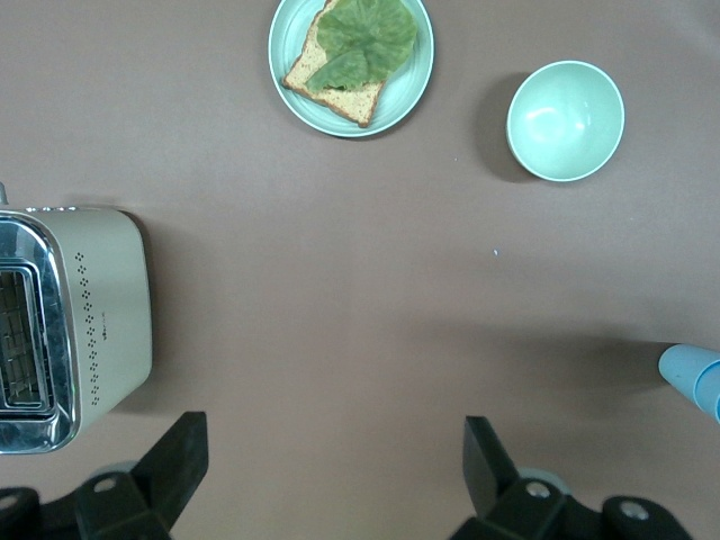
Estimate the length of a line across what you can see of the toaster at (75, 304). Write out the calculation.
Physical size ≈ 24.9 cm
Endpoints: (75, 207), (75, 435)
Apparent size = 435 − 207 = 228 px
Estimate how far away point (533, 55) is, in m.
0.537
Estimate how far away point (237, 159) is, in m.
0.565
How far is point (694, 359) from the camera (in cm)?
53.9
